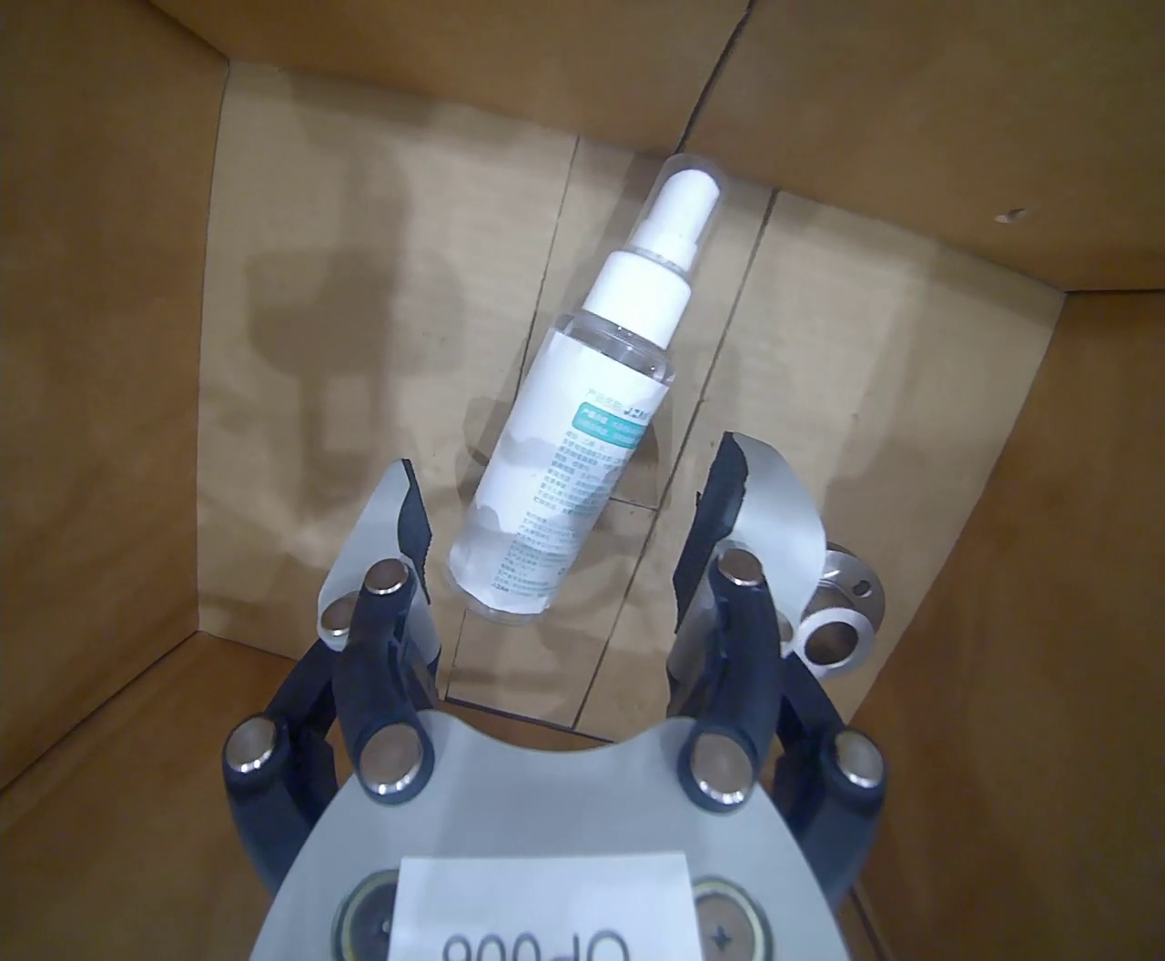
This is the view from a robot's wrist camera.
**Question:** How far should the jaws open to grab the white spray bottle? Measure in cm.
**Answer:** 3.6

**Question:** What's your best estimate of how long the white spray bottle is? Measure in cm.
**Answer:** 13.6

